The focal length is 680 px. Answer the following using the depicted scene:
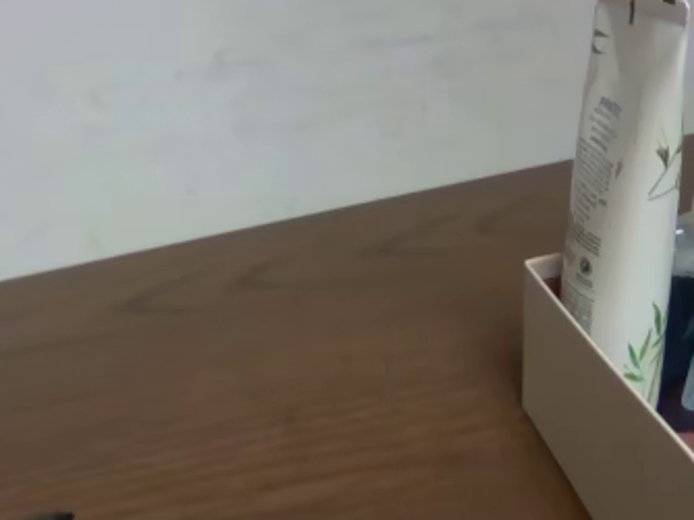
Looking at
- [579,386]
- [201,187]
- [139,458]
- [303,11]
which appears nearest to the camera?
[579,386]

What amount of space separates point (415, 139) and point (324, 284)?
19.1cm

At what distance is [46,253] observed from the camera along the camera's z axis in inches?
23.23

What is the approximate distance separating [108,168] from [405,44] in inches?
10.66

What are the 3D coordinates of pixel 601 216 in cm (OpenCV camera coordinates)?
(9.9, -1.7, 25.8)

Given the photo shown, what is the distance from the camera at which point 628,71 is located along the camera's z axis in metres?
0.24

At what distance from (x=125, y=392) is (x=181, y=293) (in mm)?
121

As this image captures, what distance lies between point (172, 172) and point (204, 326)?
0.546ft

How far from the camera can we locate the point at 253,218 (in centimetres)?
62.4

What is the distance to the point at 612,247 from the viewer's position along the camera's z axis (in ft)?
0.84

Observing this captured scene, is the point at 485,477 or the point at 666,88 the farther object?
the point at 485,477

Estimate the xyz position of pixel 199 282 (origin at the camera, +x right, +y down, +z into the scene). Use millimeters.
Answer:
(-116, 19, 542)

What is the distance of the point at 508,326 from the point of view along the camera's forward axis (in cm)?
43.5

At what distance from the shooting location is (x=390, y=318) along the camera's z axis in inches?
18.24

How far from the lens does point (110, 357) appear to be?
46.2 cm

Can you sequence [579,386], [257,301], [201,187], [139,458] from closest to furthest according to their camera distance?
1. [579,386]
2. [139,458]
3. [257,301]
4. [201,187]

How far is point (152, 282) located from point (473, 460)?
32.2 cm

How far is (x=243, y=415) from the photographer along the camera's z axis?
389mm

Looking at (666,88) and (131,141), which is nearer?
(666,88)

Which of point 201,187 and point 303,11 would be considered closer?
point 303,11

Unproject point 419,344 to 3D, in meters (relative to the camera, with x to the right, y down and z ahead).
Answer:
(0.047, 0.055, 0.431)

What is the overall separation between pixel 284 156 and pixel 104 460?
0.32 m

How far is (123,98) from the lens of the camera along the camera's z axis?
55.3 centimetres
